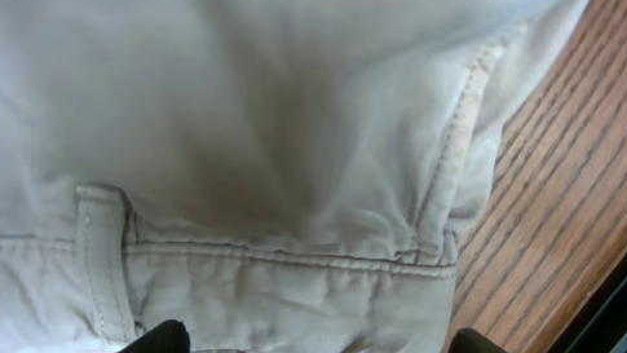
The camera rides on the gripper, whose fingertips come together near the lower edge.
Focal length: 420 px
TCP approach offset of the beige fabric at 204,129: 0.048 meters
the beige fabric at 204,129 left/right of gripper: left
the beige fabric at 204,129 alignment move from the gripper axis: 0.034 meters left, 0.035 meters up
